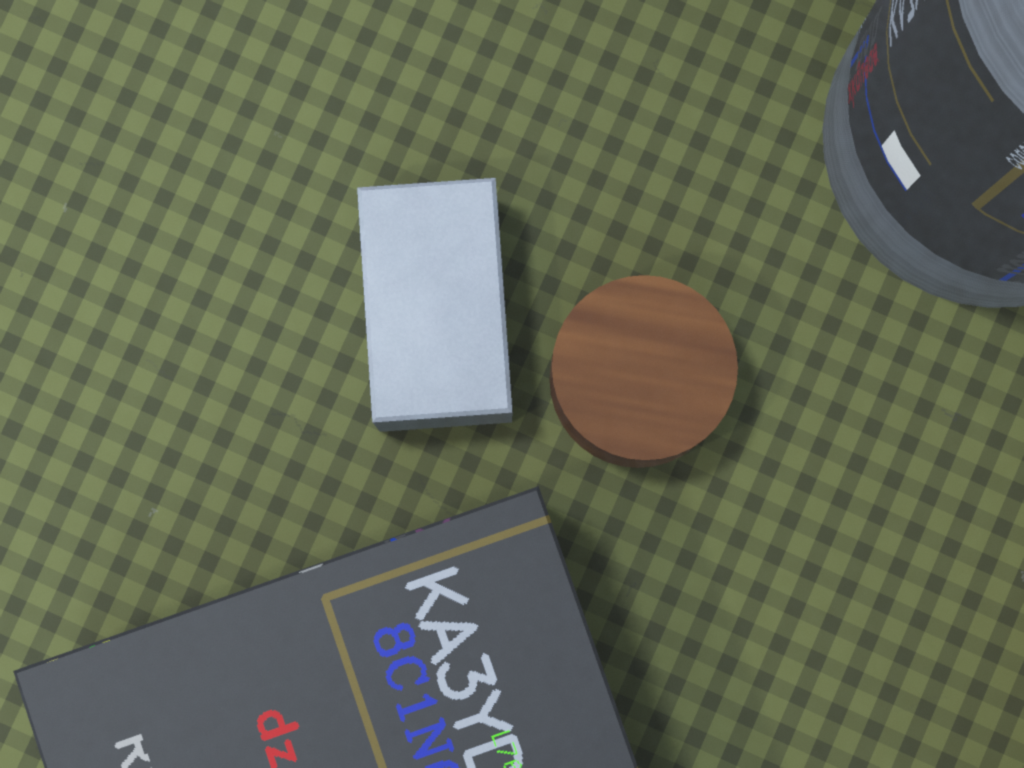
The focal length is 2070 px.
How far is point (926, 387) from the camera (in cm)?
52.3
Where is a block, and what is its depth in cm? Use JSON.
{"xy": [434, 305], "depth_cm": 49.5}
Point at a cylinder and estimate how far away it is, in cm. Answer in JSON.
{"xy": [642, 371], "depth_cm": 49.4}
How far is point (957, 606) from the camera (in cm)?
51.8
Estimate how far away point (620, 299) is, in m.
0.496
